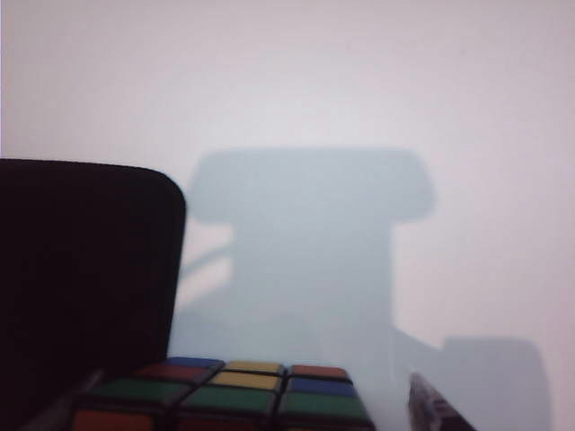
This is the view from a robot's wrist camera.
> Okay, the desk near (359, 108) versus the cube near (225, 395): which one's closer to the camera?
The cube
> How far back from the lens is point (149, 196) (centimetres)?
14 centimetres
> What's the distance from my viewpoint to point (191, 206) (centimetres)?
14 centimetres
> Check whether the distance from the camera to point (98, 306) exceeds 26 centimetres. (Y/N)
N
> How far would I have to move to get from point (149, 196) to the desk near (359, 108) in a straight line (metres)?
0.08 metres
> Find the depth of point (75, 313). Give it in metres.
0.14 metres
